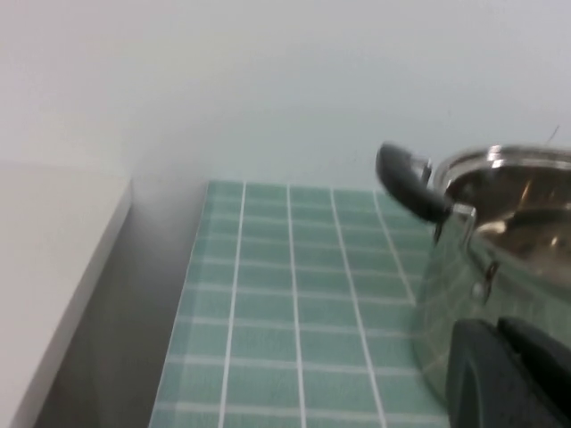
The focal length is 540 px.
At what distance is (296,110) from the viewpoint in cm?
55.2

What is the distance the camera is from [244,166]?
1.906ft

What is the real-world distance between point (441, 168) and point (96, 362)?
541 millimetres

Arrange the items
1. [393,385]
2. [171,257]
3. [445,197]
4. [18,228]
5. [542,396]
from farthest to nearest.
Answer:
[171,257] > [18,228] > [393,385] > [445,197] > [542,396]

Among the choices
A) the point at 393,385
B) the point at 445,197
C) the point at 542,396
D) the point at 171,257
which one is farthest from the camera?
the point at 171,257

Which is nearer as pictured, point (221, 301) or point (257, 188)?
point (221, 301)

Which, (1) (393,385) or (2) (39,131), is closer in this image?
(1) (393,385)

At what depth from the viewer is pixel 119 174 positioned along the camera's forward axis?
580 millimetres

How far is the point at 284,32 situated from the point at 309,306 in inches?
10.40

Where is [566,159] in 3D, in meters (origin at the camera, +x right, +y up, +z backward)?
(0.215, 0.047, -0.412)

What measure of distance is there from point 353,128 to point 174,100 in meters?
0.186

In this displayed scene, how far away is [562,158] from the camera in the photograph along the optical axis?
1.352 ft

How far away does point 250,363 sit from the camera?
0.354m

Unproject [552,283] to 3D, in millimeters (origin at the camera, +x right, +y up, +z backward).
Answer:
(127, -29, -255)

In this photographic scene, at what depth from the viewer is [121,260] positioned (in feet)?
2.073

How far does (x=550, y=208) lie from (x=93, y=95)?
16.79 inches

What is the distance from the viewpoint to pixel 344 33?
515 millimetres

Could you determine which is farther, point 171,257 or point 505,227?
point 171,257

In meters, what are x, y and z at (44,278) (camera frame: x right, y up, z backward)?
(-0.182, -0.044, -0.415)

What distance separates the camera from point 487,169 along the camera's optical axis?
390 millimetres

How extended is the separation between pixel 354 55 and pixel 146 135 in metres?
0.225

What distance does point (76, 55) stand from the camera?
51.5cm

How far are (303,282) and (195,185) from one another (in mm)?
207
